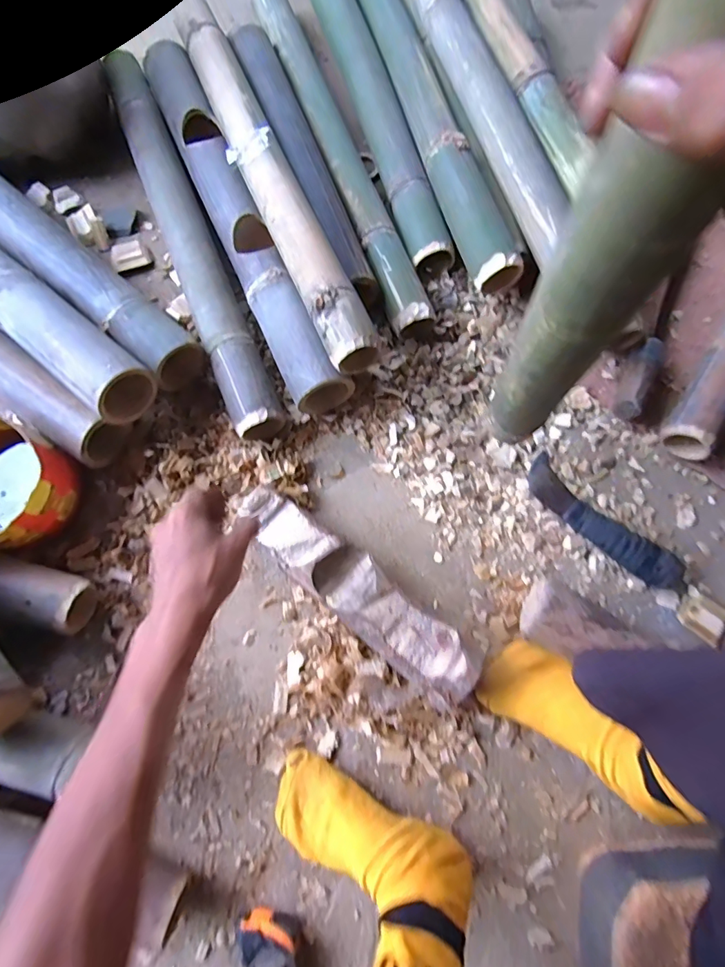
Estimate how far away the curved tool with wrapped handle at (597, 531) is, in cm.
54.6
